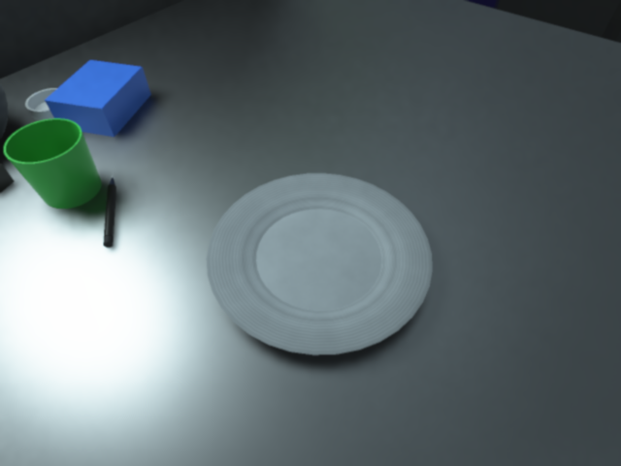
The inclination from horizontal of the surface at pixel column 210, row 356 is 0°.
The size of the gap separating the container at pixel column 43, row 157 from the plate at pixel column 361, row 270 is 15.4 cm.
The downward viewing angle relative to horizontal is 50°.
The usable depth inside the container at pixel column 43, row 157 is 6.5 cm.
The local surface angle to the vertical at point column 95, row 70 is 90°.
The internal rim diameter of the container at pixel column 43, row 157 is 6.9 cm.
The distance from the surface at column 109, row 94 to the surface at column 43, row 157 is 11.4 cm.
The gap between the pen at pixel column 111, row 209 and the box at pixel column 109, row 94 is 7.9 cm.
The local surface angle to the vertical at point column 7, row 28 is 0°.
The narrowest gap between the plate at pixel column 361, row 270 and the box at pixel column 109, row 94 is 21.2 cm.
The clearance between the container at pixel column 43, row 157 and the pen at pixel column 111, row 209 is 1.0 cm.
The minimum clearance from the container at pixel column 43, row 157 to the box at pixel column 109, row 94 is 6.0 cm.
